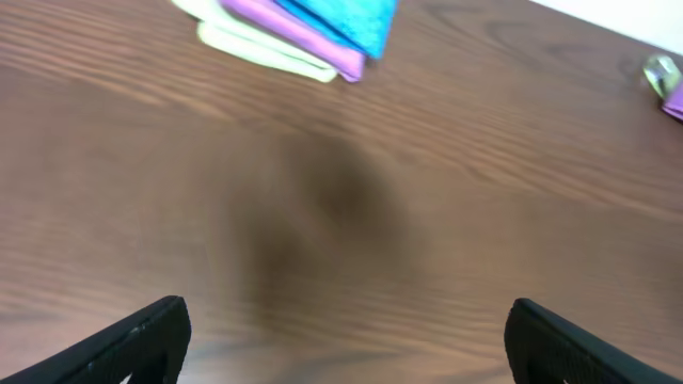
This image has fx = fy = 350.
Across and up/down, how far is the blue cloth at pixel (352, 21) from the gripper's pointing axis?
8 mm right, 74 mm up
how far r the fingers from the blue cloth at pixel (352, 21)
284 mm
